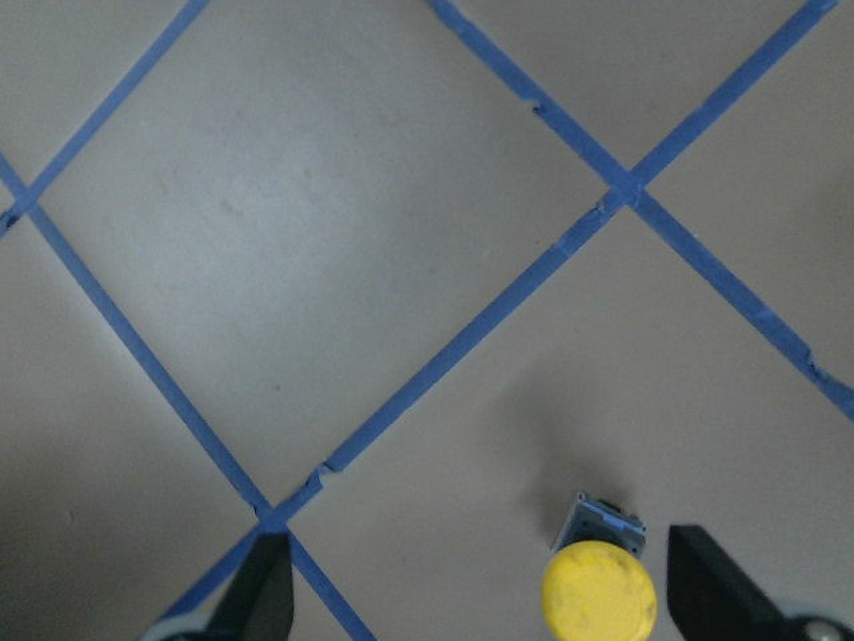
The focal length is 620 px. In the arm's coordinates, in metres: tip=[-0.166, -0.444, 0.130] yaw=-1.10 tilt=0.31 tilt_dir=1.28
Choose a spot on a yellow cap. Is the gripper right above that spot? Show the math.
Yellow cap: pixel (597, 588)
Going straight down, the gripper lands at: (522, 470)
Error right in the picture ≈ 0.031 m
Error up in the picture ≈ -0.032 m
Picture right, in the arm's axes = (cos(yaw), sin(yaw)) = (cos(-1.10), sin(-1.10)) = (0.454, -0.891)
Picture up, in the arm's axes = (-sin(yaw), cos(yaw)) = (0.891, 0.454)
Move = error right * picture right + error up * picture up = 0.031 * (0.454, -0.891) + (-0.032) * (0.891, 0.454) = (-0.014, -0.042) m
Goal = tip + move = (-0.166, -0.444) + (-0.014, -0.042) = (-0.180, -0.486) m
Distance to move = sqrt((-0.014)^2 + (-0.042)^2) = 0.044 m
Lined up (within 0.02 m)? 0.044 >= 0.02, so no
